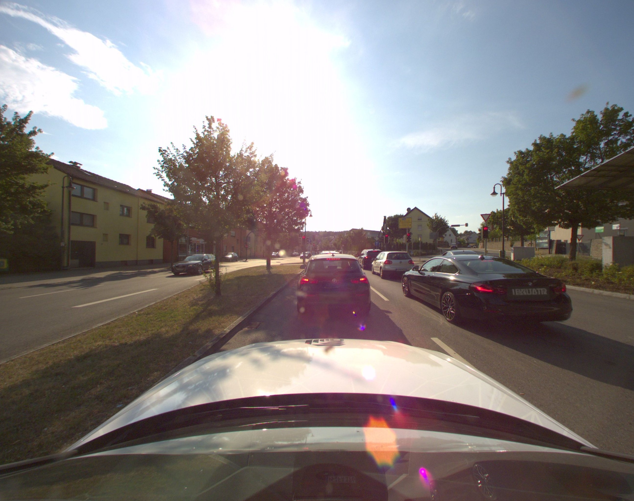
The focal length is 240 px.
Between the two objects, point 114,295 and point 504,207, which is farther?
point 504,207

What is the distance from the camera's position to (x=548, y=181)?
1312 cm

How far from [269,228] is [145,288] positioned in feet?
26.2

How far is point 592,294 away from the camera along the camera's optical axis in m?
7.55

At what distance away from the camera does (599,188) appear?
10.6 metres

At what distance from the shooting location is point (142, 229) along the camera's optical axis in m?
25.1

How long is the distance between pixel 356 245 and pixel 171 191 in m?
62.4

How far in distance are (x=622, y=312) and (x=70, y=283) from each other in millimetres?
21133

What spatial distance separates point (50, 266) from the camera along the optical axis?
17461 millimetres

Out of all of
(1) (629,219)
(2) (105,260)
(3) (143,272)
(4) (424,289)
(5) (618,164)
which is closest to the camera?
(4) (424,289)

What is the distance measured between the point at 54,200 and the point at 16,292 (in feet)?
40.7

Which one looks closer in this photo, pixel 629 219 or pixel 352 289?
pixel 352 289

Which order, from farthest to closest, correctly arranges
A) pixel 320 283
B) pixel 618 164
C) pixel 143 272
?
pixel 143 272 > pixel 618 164 > pixel 320 283

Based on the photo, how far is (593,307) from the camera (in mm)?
5944

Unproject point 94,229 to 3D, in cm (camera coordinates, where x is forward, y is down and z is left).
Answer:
(1984, -161, 1899)

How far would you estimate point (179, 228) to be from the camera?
79.3ft

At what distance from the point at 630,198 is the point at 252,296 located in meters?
19.8

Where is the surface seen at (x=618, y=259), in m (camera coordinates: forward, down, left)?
(9.74, 0.43, -12.18)

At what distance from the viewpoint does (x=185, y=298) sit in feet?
23.8

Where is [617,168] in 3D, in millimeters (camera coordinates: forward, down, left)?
(9189, -3093, -11477)

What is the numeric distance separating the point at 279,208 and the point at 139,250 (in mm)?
18612

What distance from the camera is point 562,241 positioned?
4085 centimetres

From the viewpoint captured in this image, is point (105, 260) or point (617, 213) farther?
point (105, 260)
